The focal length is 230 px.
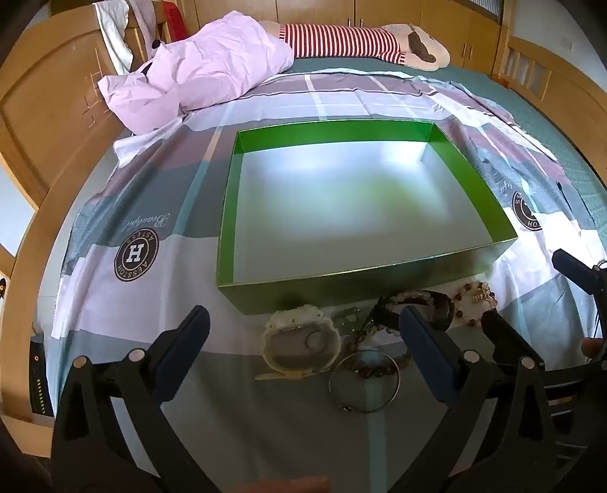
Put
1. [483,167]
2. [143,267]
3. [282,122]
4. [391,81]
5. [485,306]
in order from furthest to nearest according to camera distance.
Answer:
[391,81] > [282,122] > [483,167] > [143,267] > [485,306]

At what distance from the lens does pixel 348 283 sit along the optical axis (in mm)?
166

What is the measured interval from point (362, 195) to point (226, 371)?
25.0 cm

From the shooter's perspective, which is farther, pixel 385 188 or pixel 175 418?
pixel 385 188

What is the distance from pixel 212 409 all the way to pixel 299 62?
38.67 inches

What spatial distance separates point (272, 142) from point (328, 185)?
0.302 feet

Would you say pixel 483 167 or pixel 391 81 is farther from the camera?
pixel 391 81

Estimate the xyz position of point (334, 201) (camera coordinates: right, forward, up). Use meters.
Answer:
(0.038, 0.279, 0.047)

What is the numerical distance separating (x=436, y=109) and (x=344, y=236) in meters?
0.457

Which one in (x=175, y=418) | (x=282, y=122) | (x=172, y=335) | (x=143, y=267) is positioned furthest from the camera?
(x=282, y=122)

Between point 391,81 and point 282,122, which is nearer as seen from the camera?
point 282,122

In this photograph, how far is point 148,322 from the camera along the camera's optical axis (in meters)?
0.201

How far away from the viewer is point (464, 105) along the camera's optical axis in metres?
0.474

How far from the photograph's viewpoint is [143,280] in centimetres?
22.9

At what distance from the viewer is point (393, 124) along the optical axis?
10.55 inches

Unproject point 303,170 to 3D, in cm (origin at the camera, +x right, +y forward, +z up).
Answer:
(0.0, 31.2, 9.7)

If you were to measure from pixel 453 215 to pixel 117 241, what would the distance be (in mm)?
472

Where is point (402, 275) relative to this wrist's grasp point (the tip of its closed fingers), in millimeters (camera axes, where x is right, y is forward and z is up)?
(78, 39, 7)

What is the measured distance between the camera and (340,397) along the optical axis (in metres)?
0.163

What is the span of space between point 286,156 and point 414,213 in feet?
0.594

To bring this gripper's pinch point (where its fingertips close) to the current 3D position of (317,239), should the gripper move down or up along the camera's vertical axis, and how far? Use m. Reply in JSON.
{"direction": "up", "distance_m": 0.036}

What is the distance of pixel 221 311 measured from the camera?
0.686 ft

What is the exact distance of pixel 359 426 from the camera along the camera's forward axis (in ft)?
0.478

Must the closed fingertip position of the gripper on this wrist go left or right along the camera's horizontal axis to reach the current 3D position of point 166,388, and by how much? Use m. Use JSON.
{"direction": "left", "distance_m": 0.048}

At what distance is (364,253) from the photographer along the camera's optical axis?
0.782ft

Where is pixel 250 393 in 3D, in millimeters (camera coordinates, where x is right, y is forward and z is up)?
(-46, 167, -132)

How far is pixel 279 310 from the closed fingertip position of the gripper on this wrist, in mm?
78
